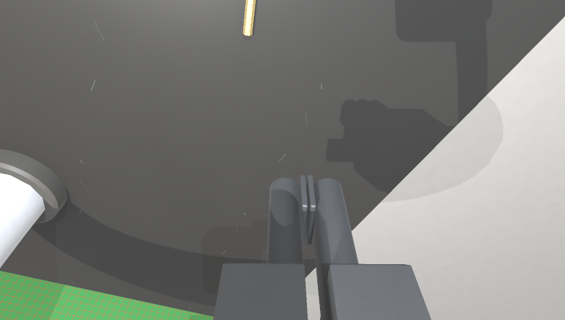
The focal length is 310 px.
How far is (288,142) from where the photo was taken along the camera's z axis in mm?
288

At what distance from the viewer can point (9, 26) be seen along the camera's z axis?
225mm

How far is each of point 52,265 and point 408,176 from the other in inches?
57.16

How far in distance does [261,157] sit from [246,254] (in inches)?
6.42

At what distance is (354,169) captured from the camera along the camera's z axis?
1.010 feet

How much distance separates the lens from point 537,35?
226 mm

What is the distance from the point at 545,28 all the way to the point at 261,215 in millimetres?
297

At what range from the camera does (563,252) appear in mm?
1911

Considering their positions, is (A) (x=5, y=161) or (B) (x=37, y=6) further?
(A) (x=5, y=161)

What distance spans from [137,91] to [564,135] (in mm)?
1767

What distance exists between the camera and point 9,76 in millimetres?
249

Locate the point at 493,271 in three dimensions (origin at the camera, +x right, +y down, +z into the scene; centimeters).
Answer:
(141.0, 74.2, 204.5)

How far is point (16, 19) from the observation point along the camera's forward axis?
0.221 m

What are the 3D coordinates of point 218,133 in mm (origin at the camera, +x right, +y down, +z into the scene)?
(-59, -24, 282)

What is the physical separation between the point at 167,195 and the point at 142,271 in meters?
0.166

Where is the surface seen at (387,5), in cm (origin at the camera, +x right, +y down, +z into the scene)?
(7.3, -10.8, 21.4)

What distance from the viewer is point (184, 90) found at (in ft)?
0.837

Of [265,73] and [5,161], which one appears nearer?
[265,73]

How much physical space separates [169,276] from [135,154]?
221mm

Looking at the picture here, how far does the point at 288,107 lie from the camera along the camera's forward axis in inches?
10.43
